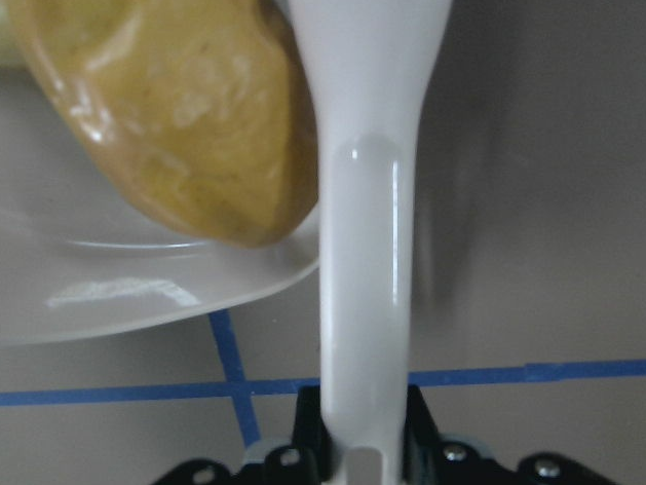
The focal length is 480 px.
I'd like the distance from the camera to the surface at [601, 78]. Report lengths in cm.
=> 16.0 cm.
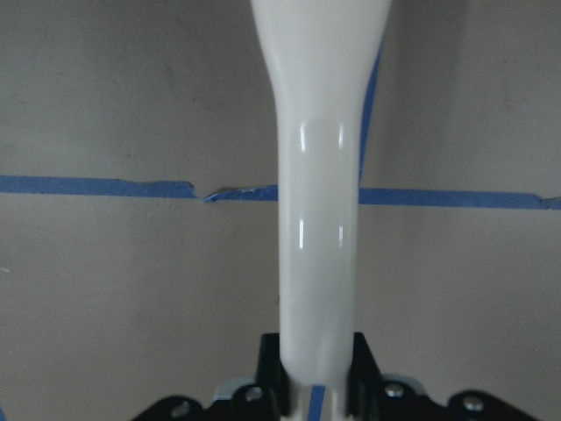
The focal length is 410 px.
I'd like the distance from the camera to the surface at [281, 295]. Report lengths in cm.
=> 12.8 cm.
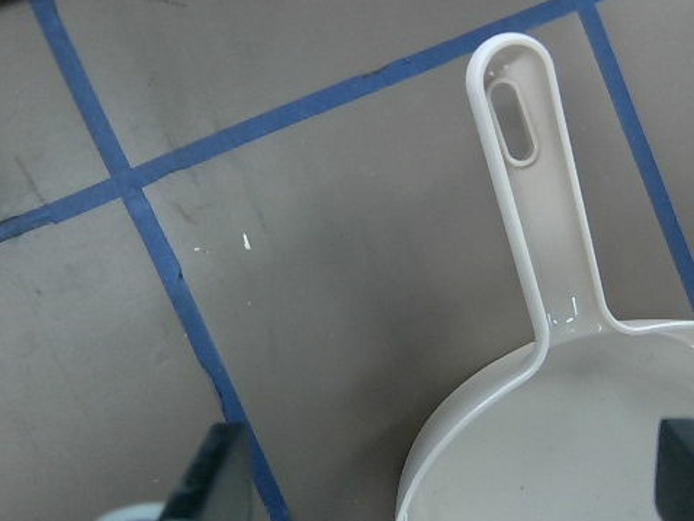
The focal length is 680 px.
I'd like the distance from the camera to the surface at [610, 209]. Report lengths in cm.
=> 33.5 cm.
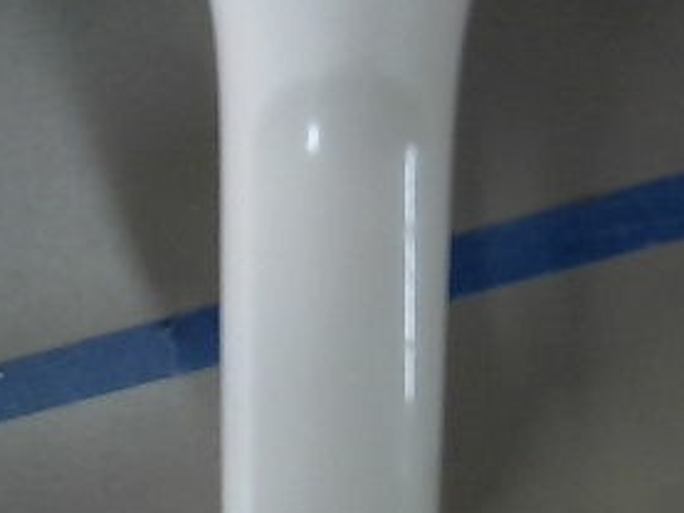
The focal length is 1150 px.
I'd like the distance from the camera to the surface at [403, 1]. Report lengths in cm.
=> 11.1 cm.
